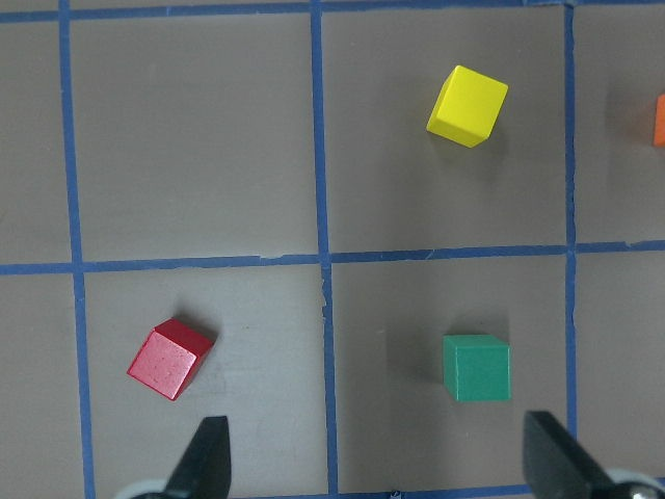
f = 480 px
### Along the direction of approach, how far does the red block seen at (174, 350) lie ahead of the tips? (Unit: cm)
26.1

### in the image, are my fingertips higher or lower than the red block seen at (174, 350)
lower

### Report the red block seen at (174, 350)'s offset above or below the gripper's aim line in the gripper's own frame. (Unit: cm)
down 5.9

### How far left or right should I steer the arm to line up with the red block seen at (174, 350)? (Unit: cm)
left 15.5

